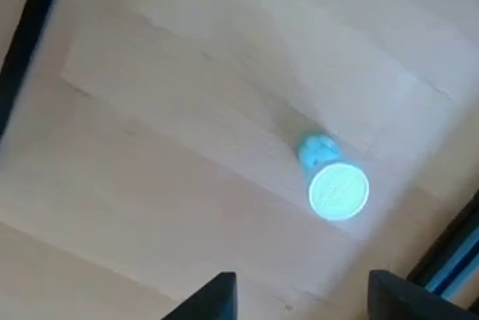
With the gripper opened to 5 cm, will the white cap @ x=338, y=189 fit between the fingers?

yes

